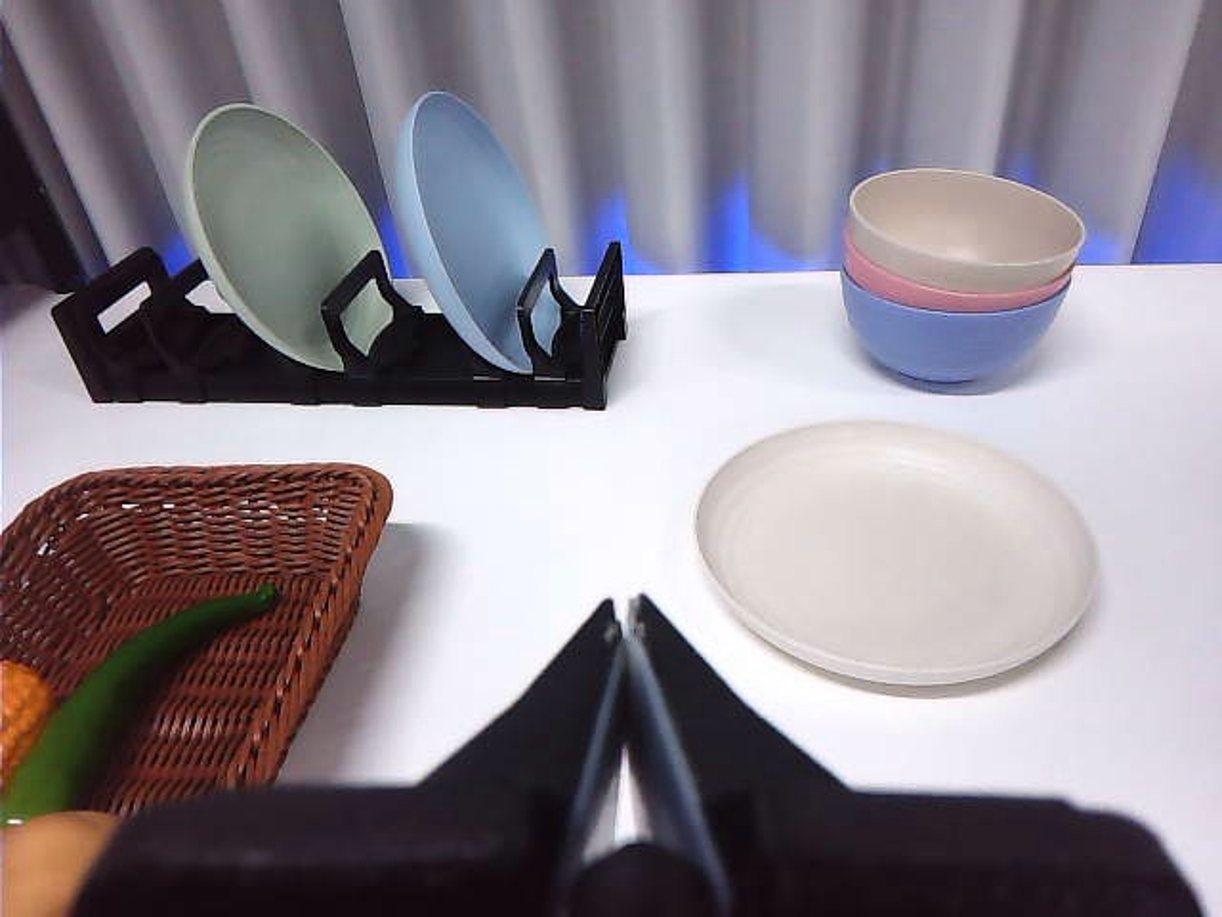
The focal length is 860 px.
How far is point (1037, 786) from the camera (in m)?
0.33
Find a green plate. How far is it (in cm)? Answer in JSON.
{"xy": [277, 218], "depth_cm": 61.4}
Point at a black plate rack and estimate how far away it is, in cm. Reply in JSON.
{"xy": [176, 352], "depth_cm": 62.9}
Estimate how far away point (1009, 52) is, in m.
0.62
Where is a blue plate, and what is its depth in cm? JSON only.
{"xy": [472, 224], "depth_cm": 57.3}
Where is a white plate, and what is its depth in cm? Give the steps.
Location: (892, 553)
Opposite edges: (698, 521), (1093, 587)
Span in the image = sqrt((1093 - 698)^2 + (587 - 521)^2) = 400 px
True span ≈ 18.7 cm
Depth = focal length * true span / span in the image = 860 * 18.7 / 400 = 40.2 cm
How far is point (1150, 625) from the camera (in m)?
0.39
